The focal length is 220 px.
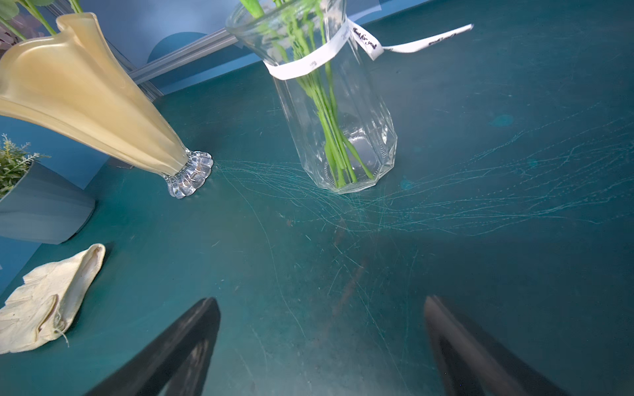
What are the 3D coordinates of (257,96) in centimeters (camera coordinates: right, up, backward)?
(-13.0, 18.6, -48.2)

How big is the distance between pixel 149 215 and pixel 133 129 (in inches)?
6.71

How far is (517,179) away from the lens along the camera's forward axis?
20.1 cm

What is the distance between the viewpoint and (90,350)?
290mm

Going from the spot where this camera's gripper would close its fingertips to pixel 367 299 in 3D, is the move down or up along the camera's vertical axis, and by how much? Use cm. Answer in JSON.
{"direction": "down", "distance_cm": 4.2}

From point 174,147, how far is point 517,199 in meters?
0.436

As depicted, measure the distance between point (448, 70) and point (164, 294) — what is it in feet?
1.549

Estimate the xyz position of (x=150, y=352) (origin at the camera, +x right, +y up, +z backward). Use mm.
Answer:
(-48, -44, -64)

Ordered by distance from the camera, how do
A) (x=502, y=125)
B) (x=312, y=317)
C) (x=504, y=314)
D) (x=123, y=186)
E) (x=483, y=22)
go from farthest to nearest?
(x=123, y=186) → (x=483, y=22) → (x=502, y=125) → (x=312, y=317) → (x=504, y=314)

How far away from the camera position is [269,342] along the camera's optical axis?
0.211 m

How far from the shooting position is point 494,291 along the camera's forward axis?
16.8 cm

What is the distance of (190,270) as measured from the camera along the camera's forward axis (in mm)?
296

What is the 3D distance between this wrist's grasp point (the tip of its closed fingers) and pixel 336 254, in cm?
13.7

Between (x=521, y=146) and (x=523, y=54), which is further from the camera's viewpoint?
(x=523, y=54)

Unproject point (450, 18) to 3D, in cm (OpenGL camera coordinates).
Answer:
(21.8, 25.8, -36.1)

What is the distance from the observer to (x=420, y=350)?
166 millimetres

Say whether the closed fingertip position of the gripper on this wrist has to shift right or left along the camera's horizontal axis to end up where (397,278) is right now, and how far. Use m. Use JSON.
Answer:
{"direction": "right", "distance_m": 0.071}

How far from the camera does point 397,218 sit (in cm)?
22.5

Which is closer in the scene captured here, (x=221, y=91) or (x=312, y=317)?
(x=312, y=317)

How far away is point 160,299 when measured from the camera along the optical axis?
0.950 feet

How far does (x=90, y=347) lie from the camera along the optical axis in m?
0.293

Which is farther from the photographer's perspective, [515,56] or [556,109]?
[515,56]

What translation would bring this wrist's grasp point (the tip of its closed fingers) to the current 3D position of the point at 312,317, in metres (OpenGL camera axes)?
(-0.005, -0.062, -0.112)

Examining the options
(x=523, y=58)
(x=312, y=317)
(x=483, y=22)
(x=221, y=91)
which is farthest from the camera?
(x=221, y=91)

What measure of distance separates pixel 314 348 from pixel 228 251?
156 millimetres

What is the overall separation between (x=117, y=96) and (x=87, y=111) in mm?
34

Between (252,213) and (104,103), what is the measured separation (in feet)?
0.699
